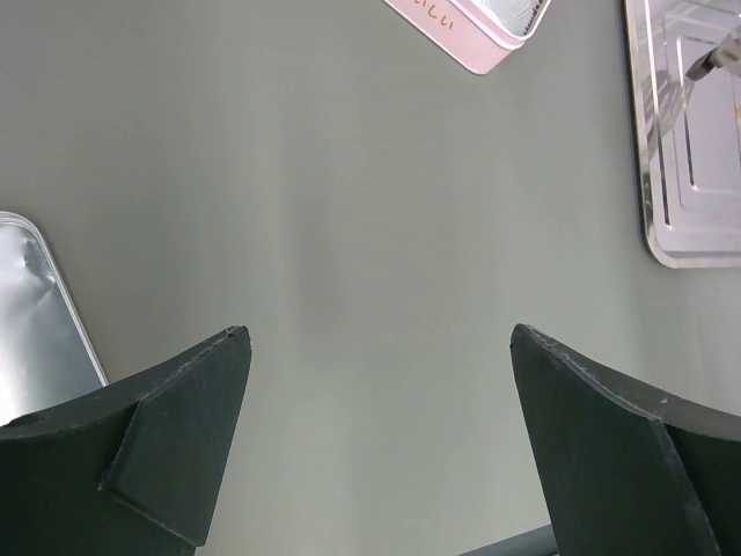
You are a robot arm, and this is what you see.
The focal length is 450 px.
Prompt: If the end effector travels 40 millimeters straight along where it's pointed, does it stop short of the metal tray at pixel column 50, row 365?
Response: Yes

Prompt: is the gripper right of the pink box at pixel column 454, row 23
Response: No

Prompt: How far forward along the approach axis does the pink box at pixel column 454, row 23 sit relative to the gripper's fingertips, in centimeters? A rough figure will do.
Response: That'd be 31 centimeters.

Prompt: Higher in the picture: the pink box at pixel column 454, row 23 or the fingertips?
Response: The pink box at pixel column 454, row 23 is higher in the picture.

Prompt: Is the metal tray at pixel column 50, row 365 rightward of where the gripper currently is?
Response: No

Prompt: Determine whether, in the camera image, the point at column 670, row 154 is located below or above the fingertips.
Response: In the camera image, the point at column 670, row 154 is above the fingertips.

